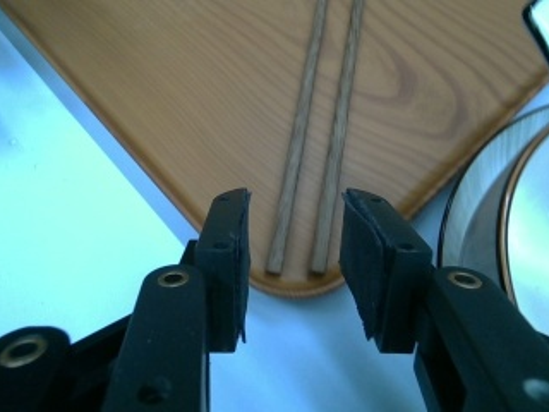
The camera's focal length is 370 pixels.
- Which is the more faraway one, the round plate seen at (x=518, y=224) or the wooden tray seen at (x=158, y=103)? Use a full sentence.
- Of the round plate seen at (x=518, y=224) and the wooden tray seen at (x=158, y=103), the more remote from the camera is the wooden tray.
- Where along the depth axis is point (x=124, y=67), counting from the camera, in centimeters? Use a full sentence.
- Relative to the camera, point (x=124, y=67) sits at a depth of 20.3 cm.
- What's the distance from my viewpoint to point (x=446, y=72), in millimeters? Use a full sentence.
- Seen from the camera, point (x=446, y=72) lies at a depth of 200 mm.
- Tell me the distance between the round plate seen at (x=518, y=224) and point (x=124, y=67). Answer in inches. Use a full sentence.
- distance from the round plate seen at (x=518, y=224) to point (x=124, y=67) is roughly 7.8 in
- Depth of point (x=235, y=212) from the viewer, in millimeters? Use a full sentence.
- Seen from the camera, point (x=235, y=212) lies at a depth of 90 mm.
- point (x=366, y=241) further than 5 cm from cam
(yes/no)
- Yes.
